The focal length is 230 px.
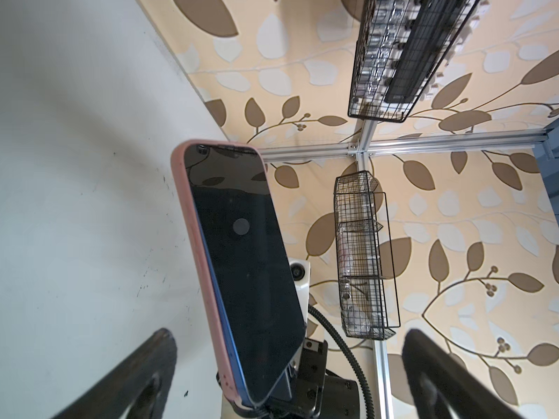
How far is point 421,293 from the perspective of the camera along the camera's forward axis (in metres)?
0.627

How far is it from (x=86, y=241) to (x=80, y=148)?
9.5cm

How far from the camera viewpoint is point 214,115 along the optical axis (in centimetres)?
64.3

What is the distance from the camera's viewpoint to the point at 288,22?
0.411 meters

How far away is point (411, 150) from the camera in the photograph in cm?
73.4

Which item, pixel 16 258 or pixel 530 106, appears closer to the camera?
pixel 16 258

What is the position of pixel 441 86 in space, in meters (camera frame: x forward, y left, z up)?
(0.530, -0.381, 0.271)

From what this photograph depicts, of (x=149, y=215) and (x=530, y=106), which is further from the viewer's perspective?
(x=530, y=106)

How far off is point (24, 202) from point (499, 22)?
705mm

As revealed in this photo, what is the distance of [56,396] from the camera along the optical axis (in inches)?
9.17

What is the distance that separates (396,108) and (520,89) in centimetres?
45.9

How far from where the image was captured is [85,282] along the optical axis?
0.264 meters

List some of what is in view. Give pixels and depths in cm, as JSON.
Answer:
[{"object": "pink phone case", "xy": [191, 232], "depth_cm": 13.1}]

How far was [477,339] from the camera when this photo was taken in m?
0.579

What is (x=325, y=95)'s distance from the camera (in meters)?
0.566

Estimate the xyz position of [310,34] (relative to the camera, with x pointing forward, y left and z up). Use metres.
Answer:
(0.428, -0.059, 0.302)

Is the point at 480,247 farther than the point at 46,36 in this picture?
Yes

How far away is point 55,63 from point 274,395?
36.1 centimetres
